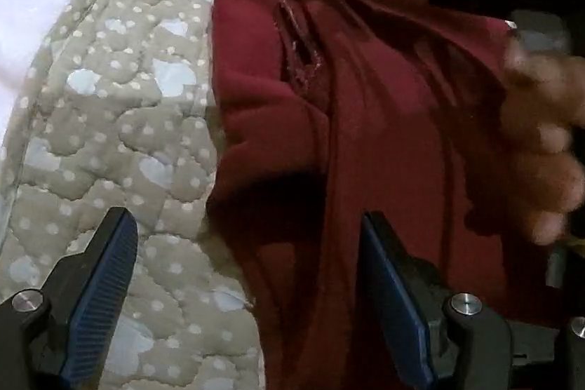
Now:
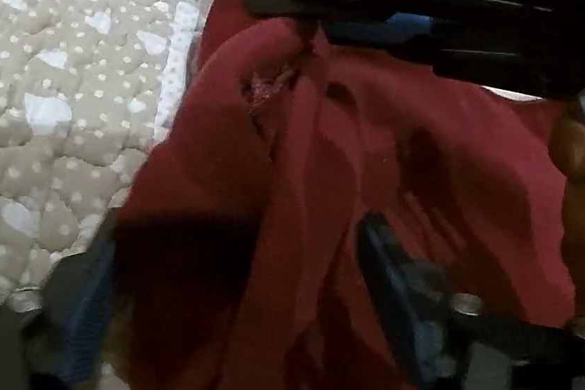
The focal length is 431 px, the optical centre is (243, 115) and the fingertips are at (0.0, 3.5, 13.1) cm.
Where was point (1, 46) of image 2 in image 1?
[126, 16]
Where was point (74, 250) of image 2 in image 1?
[201, 203]
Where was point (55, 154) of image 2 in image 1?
[183, 114]
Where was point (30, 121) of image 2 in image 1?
[159, 84]
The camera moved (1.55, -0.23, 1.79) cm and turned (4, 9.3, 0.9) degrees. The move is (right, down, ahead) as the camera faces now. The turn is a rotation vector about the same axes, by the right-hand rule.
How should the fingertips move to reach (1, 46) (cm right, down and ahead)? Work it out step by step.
In image 1: (126, 16)
Lens distortion: too large to triangulate
Depth ≈ 14.0 cm
Right of the camera ≈ -9.0 cm
Down from the camera ≈ -2.5 cm
Offset = (right, down, depth) − fingertips = (-9.0, -2.5, 14.0) − (0.0, 3.5, 13.1) = (-9.0, -6.0, 0.9) cm
Would the fingertips close on that exact spot? no
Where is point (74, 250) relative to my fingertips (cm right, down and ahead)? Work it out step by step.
In image 1: (201, 203)
Lens distortion: too large to triangulate
Depth ≈ 11.5 cm
Right of the camera ≈ -5.0 cm
Down from the camera ≈ 4.0 cm
Offset = (right, down, depth) − fingertips = (-5.0, 4.0, 11.5) − (0.0, 3.5, 13.1) = (-5.0, 0.5, -1.6) cm
Would the fingertips close on that exact spot? maybe
